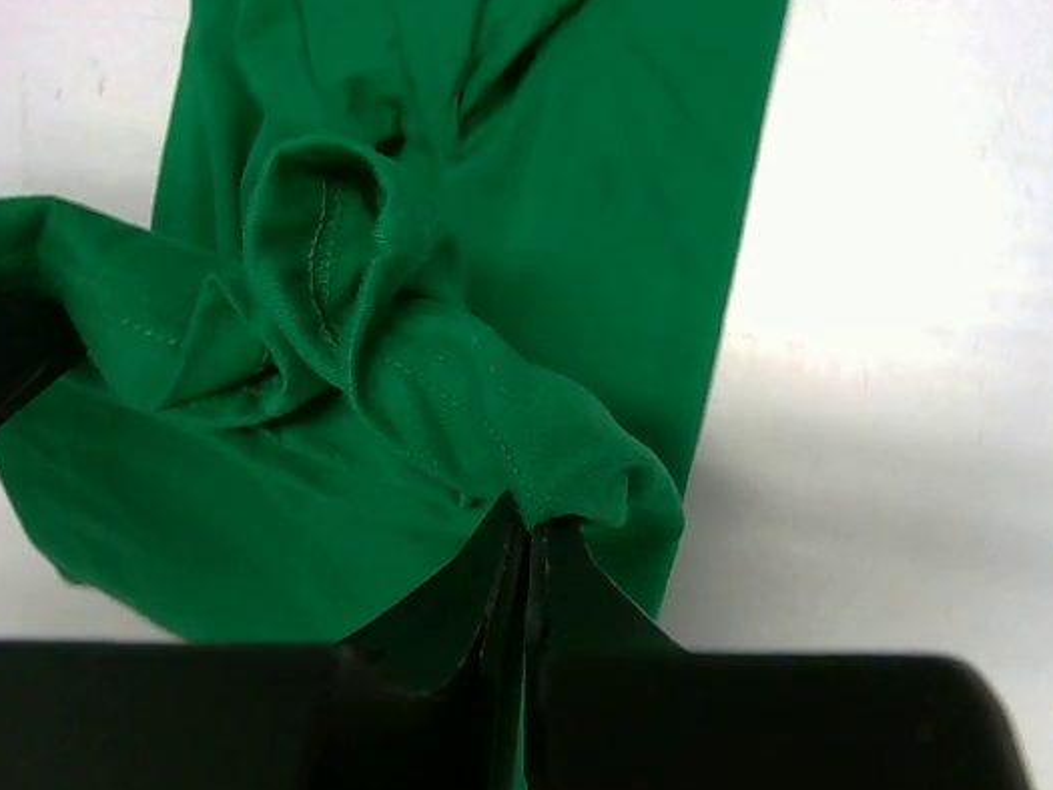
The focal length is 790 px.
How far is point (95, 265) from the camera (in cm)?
16.1
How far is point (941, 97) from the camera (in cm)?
21.3
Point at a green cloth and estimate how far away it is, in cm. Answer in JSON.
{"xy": [422, 287], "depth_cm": 16.3}
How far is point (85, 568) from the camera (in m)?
0.25
